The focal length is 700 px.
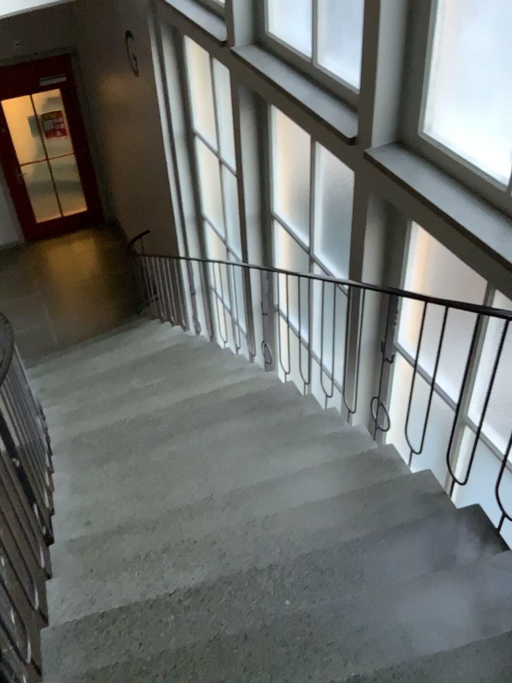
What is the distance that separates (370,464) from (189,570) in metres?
1.09

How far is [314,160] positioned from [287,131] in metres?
0.31

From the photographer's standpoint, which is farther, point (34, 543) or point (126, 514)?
point (126, 514)

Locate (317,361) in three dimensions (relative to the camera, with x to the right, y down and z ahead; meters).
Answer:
(0.40, 0.13, 4.55)

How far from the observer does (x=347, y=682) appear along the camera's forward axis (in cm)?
180

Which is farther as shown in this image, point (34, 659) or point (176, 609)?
point (176, 609)

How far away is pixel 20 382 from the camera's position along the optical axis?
3.12 meters

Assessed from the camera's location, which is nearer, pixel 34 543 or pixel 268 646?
pixel 268 646

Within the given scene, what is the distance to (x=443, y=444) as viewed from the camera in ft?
9.52

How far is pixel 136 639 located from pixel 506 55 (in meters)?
2.40

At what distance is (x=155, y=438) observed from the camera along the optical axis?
4.06 metres

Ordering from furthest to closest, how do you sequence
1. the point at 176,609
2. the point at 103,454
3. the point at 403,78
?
the point at 103,454 > the point at 403,78 > the point at 176,609

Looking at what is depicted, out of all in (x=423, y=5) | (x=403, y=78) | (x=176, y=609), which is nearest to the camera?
(x=176, y=609)

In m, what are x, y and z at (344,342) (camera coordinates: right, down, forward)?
(0.46, 0.01, 3.72)

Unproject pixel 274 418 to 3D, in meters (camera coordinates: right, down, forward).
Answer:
(0.11, 0.45, 4.09)

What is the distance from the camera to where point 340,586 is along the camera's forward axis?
90.5 inches

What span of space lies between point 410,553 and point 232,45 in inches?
139

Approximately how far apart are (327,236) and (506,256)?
2.16 metres

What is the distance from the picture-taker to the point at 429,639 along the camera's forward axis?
199 cm

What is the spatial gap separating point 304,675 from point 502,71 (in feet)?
7.19

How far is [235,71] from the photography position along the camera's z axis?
184 inches

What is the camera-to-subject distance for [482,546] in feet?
7.91

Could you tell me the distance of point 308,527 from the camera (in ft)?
9.03
